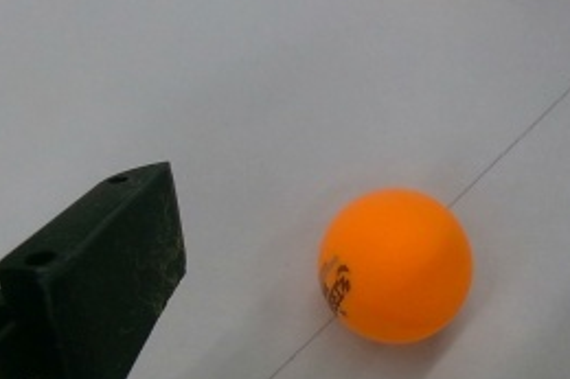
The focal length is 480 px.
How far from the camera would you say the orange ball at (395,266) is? roughly 10.5 cm
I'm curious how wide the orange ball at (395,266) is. roughly 3.6 cm
